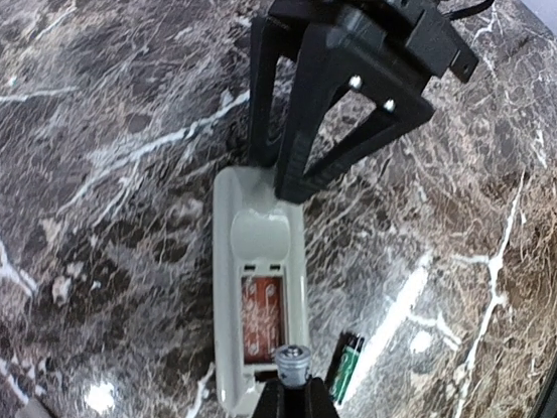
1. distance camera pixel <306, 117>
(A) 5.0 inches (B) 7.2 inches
(A) 5.0 inches
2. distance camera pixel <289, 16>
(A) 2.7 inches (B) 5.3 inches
(B) 5.3 inches
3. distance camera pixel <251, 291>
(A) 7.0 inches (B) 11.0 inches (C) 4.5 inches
(A) 7.0 inches
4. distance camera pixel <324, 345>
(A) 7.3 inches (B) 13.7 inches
(A) 7.3 inches
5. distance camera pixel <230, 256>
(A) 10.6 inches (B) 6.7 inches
(B) 6.7 inches
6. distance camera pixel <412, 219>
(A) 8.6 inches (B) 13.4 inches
(A) 8.6 inches
